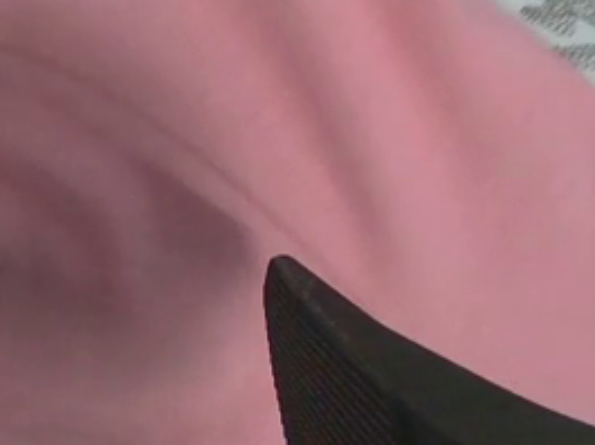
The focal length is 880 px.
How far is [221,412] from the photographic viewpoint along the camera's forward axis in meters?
0.179

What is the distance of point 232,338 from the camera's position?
0.174 m

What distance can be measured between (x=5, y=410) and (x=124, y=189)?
0.048m

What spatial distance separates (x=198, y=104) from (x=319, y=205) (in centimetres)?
3.4

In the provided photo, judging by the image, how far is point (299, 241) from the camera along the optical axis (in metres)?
0.172

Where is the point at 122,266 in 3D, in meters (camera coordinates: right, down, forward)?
(-0.031, 0.008, 0.157)

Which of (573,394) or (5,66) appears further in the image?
(573,394)

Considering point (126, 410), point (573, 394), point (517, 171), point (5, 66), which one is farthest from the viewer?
point (573, 394)

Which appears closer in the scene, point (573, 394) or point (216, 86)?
point (216, 86)

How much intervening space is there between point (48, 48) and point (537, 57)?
3.75 inches

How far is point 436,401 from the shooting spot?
0.090 m

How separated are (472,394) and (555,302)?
0.121 meters

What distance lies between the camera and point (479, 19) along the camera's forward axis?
0.171m

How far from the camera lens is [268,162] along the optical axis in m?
0.162

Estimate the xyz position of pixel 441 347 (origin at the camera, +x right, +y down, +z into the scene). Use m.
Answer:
(0.029, 0.026, 0.199)

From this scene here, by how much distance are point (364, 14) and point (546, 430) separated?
97 mm

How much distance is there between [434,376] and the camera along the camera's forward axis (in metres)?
0.097

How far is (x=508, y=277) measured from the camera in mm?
200

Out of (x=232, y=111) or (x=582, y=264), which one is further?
(x=582, y=264)

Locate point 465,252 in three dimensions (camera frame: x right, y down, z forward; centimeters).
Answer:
(3.4, 0.6, 19.3)

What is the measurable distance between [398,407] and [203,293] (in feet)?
0.278

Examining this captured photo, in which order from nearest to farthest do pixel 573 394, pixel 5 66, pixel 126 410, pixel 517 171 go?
pixel 5 66 < pixel 126 410 < pixel 517 171 < pixel 573 394

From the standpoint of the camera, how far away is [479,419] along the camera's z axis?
0.279 feet
